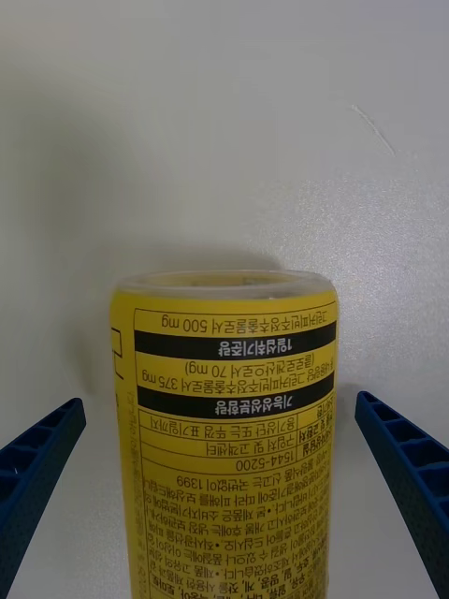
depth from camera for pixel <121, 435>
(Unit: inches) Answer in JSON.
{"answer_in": 3.8}

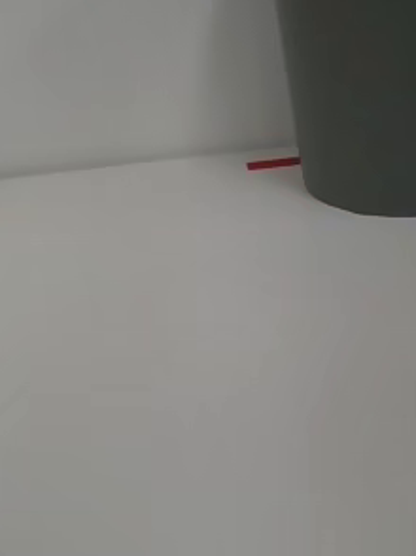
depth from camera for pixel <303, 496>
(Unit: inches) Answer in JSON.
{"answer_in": 11.1}

